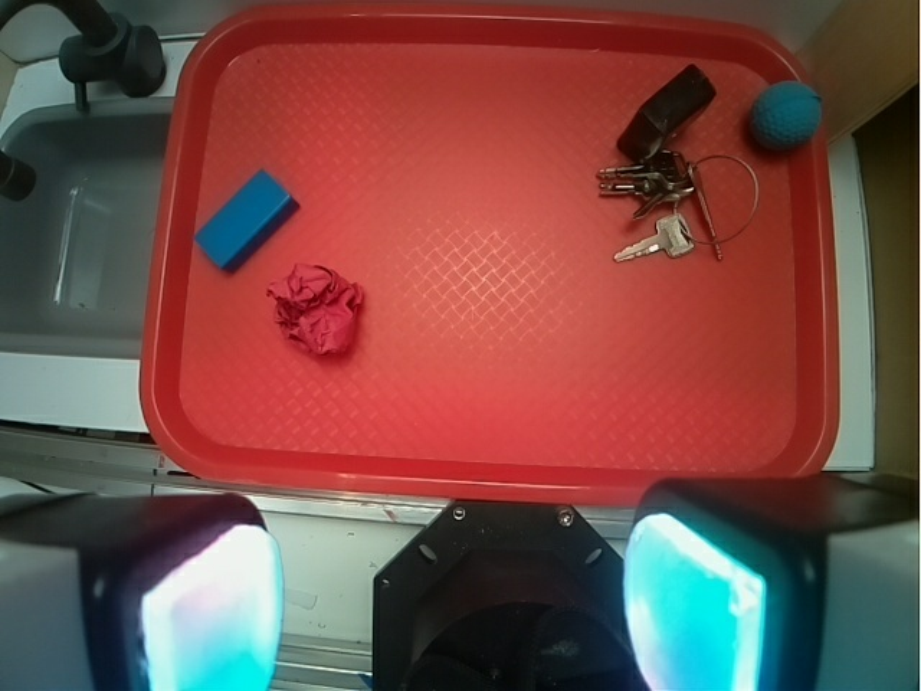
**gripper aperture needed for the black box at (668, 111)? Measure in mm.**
That'd be about 23 mm.

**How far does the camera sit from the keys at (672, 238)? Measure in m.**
0.283 m.

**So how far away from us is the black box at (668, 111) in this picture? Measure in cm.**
Its depth is about 25.7 cm.

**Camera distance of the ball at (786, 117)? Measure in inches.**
The ball at (786, 117) sits about 10.3 in away.

